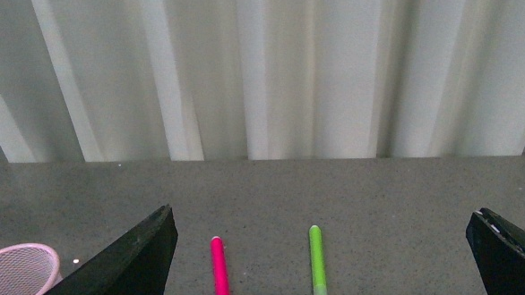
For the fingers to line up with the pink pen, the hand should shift 9.4 centimetres to the left.
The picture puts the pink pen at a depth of 44.0 centimetres.
